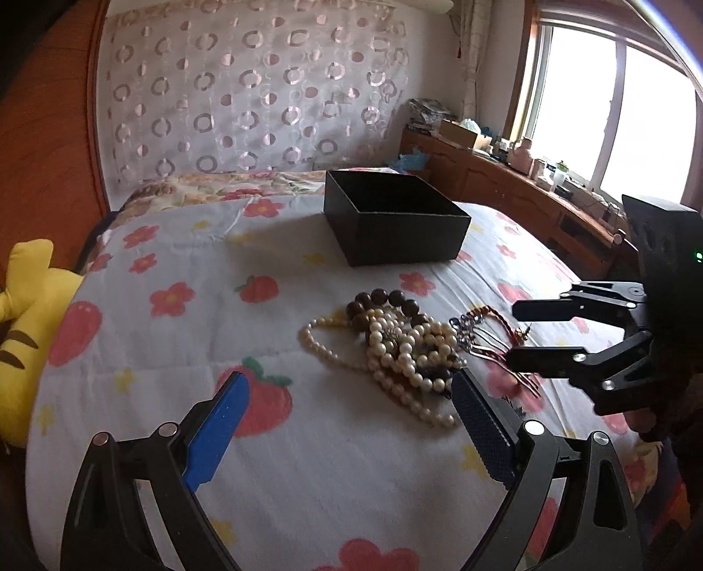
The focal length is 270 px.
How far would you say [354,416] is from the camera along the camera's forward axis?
0.483 feet

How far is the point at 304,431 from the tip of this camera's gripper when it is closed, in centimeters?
4.7

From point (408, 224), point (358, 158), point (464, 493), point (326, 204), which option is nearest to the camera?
point (464, 493)

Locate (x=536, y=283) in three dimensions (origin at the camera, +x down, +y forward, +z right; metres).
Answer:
(-0.020, 0.293, 0.241)

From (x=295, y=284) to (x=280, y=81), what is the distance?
1.960 m

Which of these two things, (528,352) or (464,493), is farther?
(528,352)

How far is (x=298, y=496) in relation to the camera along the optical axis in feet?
0.353

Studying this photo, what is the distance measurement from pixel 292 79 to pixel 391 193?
182.5 centimetres

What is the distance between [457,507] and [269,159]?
2.154 meters

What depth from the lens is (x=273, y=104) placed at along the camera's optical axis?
1.498m

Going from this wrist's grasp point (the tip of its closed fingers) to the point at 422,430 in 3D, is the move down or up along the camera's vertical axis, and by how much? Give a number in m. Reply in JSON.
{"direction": "down", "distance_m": 0.044}

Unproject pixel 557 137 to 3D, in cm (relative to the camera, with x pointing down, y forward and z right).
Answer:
(-113.8, 122.7, 145.4)

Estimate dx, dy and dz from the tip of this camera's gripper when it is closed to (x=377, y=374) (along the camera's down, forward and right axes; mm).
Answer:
(13, 33, 17)

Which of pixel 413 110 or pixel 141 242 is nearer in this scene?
pixel 141 242

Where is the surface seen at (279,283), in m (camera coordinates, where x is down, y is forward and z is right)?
(-0.013, 0.225, -0.061)

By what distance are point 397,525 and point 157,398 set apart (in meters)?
0.157

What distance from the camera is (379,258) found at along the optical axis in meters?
0.258

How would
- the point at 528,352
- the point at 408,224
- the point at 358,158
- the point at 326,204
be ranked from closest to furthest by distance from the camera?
1. the point at 528,352
2. the point at 408,224
3. the point at 326,204
4. the point at 358,158

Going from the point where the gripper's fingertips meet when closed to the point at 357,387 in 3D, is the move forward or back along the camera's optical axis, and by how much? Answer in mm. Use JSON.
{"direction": "forward", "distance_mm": 32}

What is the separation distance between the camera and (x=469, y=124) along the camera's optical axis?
1.440 metres

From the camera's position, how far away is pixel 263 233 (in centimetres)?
28.3

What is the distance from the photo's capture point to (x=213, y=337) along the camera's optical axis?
0.173 m

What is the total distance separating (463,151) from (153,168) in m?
2.196

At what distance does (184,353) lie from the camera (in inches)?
6.25

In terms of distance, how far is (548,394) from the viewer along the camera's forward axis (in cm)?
16.8

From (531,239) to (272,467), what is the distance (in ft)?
1.677

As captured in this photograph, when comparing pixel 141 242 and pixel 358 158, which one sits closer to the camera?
pixel 141 242
